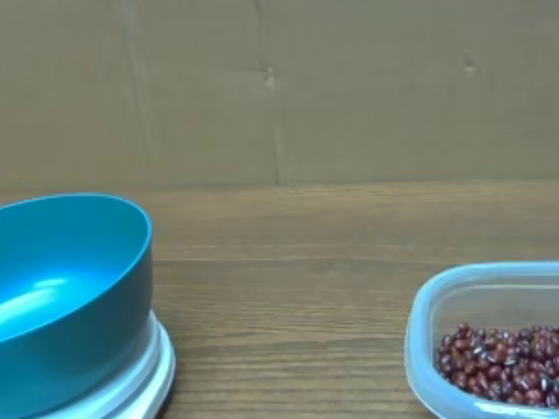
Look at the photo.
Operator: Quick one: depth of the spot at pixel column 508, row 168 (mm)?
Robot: 597 millimetres
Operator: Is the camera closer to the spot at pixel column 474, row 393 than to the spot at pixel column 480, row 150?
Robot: yes
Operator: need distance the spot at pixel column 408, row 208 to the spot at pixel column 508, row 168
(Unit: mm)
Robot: 112 millimetres
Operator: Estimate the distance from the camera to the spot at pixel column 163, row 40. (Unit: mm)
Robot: 619 millimetres
